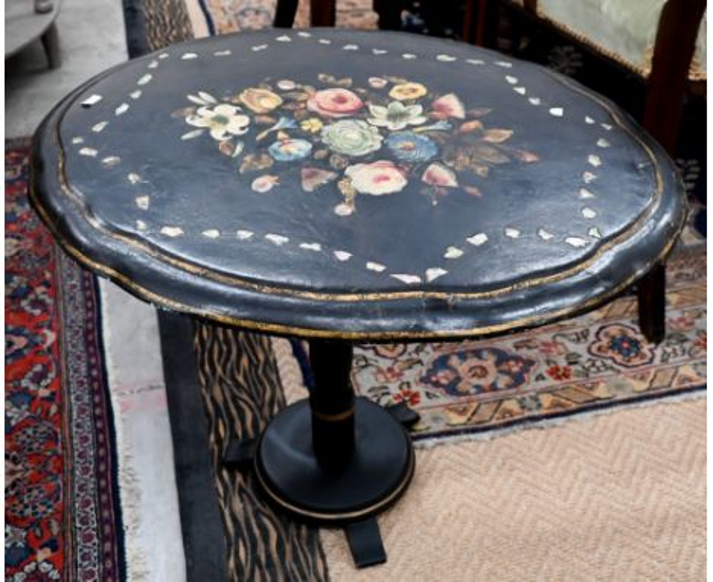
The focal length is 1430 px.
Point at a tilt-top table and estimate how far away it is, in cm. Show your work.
Location: (355, 217)
Endpoints: (35, 189), (671, 239)
Apparent size = √((671 − 35)² + (239 − 189)²) = 638 px
Physical size ≈ 85.4 cm
Depth = focal length × physical size ÷ apparent size = 1430 × 85.4 ÷ 638 = 191.4 cm
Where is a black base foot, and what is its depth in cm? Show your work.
Location: (345, 485)
Endpoints: (255, 466), (413, 463)
Apparent size = √((413 − 255)² + (466 − 463)²) = 158 px
Physical size ≈ 25.8 cm
Depth = focal length × physical size ÷ apparent size = 1430 × 25.8 ÷ 158 = 233.5 cm
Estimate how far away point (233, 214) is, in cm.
184.9
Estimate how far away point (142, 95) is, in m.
2.082
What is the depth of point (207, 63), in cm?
217.6
